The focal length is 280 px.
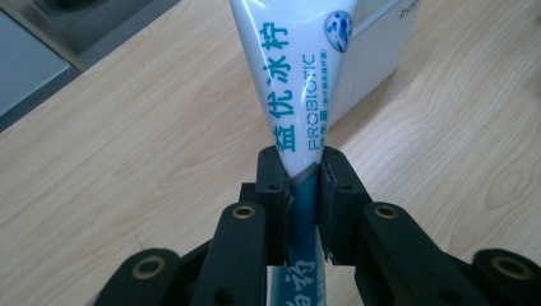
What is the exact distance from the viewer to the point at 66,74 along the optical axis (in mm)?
1266

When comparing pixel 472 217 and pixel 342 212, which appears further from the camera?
pixel 472 217

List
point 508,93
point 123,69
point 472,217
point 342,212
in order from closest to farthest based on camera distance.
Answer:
1. point 342,212
2. point 472,217
3. point 508,93
4. point 123,69

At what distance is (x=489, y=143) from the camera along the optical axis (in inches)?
10.02

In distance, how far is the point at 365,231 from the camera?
0.232 ft

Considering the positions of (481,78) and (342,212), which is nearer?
(342,212)

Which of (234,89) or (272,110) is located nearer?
(272,110)

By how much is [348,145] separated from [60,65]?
1448 millimetres

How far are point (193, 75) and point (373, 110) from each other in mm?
224

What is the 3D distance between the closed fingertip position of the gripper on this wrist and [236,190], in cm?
17.9

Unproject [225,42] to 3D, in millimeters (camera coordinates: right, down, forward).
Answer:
(-61, -147, 368)

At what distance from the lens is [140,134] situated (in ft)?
1.099

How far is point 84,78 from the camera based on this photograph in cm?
39.2

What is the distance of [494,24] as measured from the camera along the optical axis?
0.302 m

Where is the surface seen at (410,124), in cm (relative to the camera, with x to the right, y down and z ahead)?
(13.9, -2.9, 27.6)

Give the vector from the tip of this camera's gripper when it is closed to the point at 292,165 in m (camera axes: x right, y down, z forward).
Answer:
(-0.003, -0.004, -0.026)

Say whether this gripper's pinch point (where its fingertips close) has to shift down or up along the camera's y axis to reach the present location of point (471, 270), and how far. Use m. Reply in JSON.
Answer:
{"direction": "down", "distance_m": 0.018}

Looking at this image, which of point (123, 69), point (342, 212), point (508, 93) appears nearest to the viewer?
point (342, 212)

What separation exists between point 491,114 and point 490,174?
0.205ft

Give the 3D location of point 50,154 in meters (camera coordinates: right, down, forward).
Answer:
(-0.280, 0.002, 0.349)

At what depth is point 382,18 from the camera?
7.78 inches

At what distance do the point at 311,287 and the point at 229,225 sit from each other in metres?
0.046

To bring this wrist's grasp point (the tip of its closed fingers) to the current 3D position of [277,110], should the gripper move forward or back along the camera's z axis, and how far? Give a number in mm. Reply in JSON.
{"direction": "back", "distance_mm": 30}

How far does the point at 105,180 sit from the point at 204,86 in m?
0.161

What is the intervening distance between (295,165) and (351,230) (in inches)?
0.99

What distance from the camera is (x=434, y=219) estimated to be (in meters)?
0.238

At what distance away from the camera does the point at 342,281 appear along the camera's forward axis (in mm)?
233
